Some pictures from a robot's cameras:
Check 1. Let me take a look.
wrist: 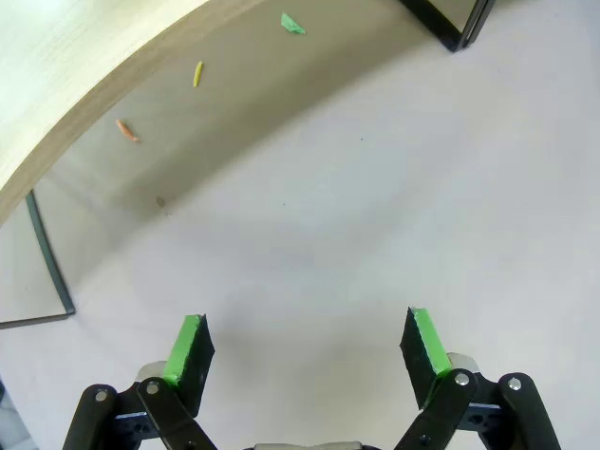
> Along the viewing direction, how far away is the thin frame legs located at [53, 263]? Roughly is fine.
About 0.26 metres from the camera.
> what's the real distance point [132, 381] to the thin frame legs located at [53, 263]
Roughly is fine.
Estimated: 0.13 metres.
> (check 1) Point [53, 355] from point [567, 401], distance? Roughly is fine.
They're about 0.46 metres apart.
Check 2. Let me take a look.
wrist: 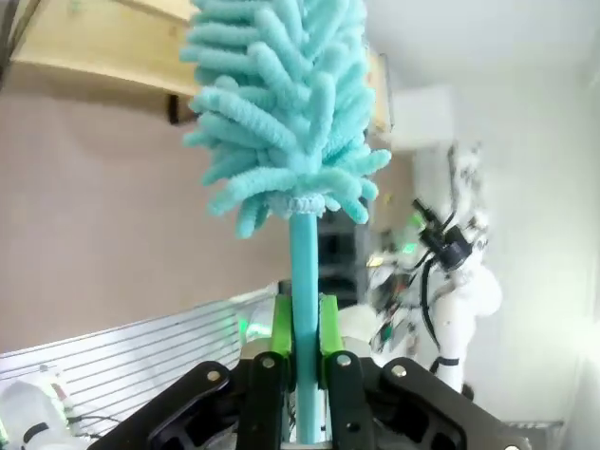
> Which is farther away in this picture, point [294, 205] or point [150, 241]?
That would be point [150, 241].
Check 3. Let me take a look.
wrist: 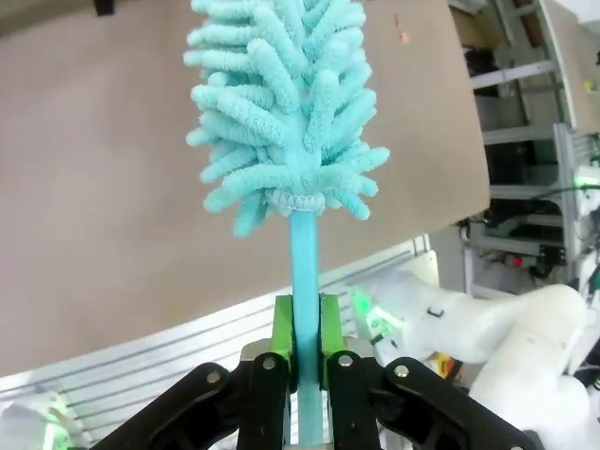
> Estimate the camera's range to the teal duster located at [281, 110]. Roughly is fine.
0.10 metres from the camera.
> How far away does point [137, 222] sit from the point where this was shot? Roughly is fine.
About 0.37 metres from the camera.
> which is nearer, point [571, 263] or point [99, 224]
Point [99, 224] is closer.
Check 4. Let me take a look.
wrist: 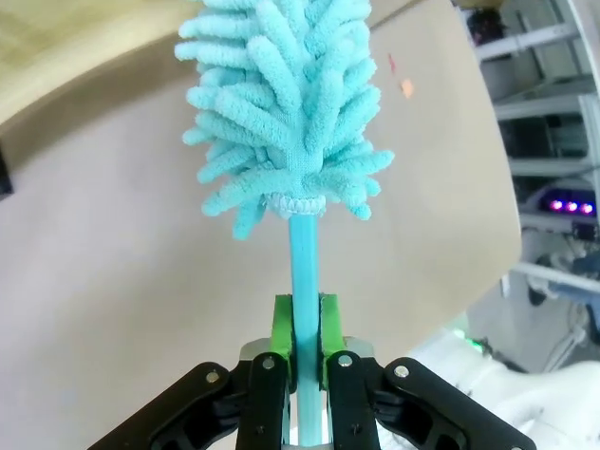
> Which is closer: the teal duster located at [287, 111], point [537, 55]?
That would be the teal duster located at [287, 111].
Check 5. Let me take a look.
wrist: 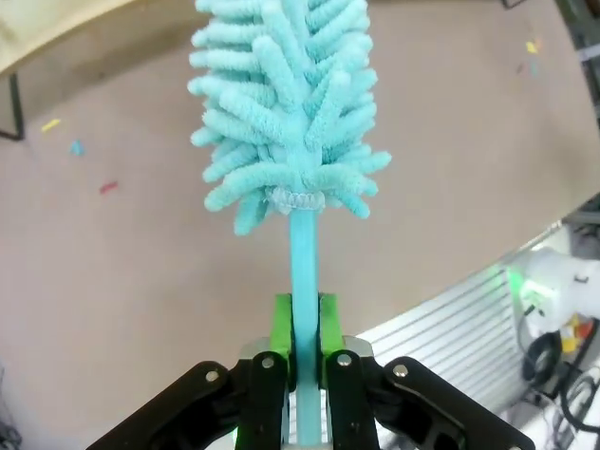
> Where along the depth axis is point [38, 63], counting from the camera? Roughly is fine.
Roughly 0.33 metres.
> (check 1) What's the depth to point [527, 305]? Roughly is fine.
Roughly 0.21 metres.
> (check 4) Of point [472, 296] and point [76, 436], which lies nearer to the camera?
Closer: point [76, 436]
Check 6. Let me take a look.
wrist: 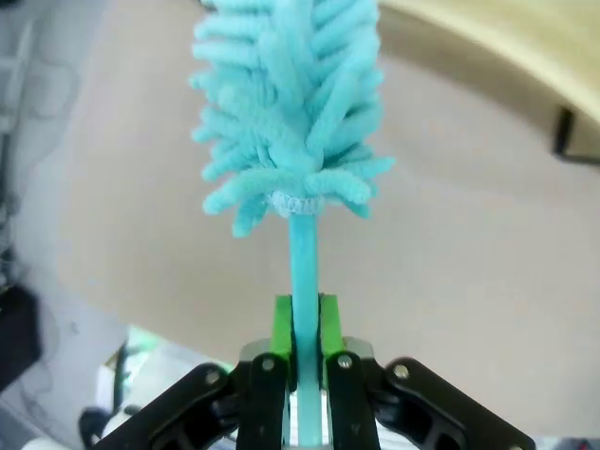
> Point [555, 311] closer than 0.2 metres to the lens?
no
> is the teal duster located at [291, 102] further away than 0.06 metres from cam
yes
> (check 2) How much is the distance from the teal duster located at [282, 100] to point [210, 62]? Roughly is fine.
roughly 0.03 metres
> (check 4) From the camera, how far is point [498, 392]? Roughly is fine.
0.43 metres.
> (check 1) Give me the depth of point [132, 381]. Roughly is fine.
0.24 metres, roughly.
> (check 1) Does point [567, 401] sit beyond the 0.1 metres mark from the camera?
yes
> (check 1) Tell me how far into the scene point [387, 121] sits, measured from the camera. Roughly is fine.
It's about 0.24 metres away.
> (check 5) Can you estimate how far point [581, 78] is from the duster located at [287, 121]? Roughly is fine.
Around 0.79 metres.
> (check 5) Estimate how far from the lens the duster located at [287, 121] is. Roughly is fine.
I'd estimate 0.10 metres.
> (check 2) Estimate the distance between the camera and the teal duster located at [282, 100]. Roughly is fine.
That's 0.10 metres.
